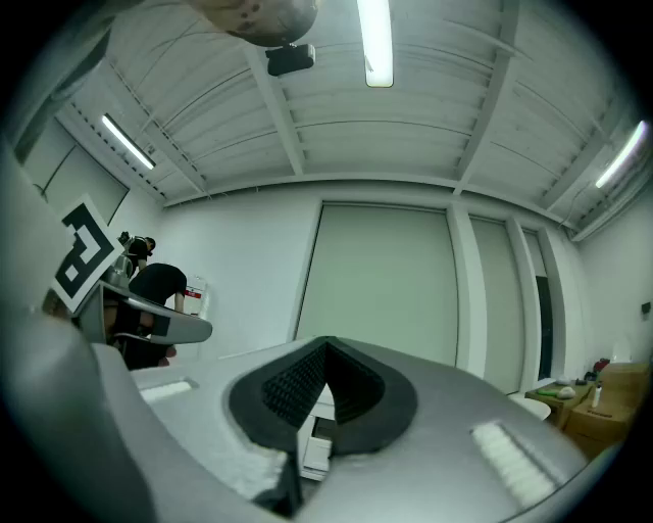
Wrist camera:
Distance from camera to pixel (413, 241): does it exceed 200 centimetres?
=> No.
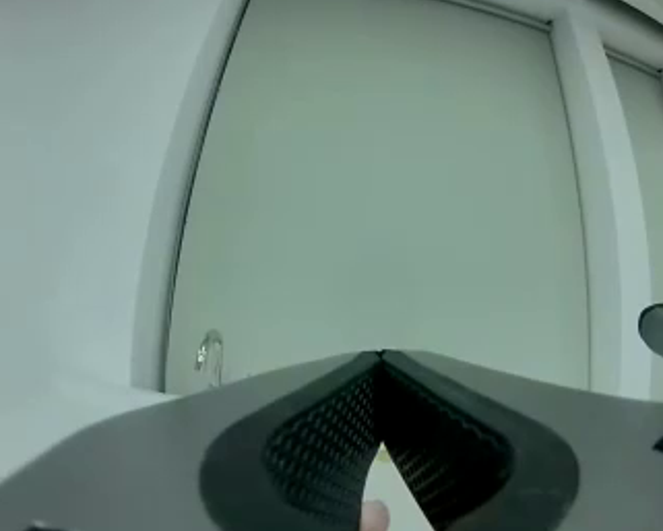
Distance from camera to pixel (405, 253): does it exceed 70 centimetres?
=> Yes.
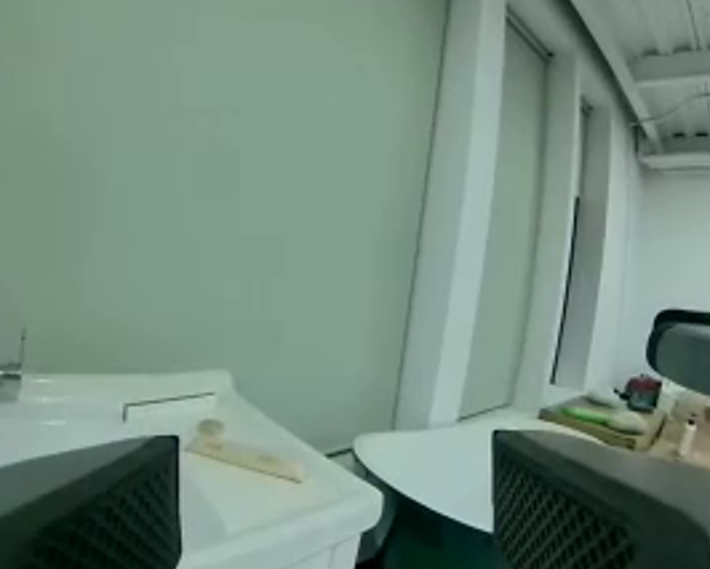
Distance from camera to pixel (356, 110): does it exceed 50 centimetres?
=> Yes.
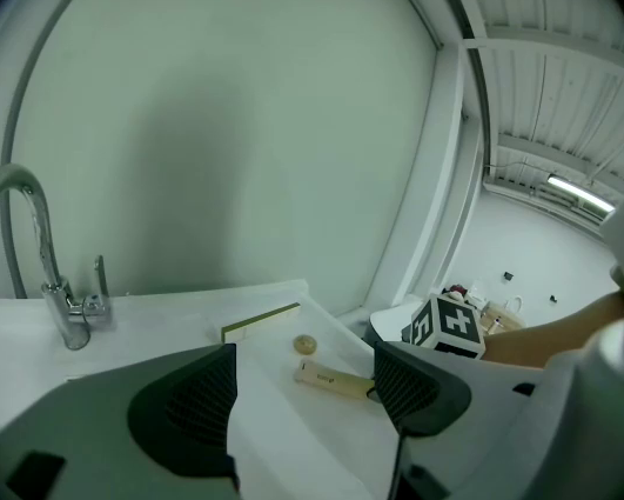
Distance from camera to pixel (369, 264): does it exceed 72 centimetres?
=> Yes.
